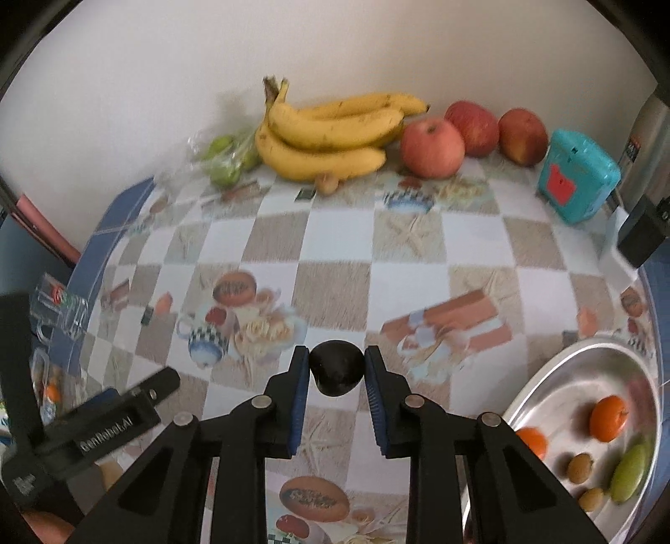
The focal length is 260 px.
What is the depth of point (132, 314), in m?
0.262
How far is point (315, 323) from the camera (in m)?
0.206
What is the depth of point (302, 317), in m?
0.211
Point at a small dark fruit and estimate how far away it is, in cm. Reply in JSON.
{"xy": [336, 373], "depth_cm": 11.0}
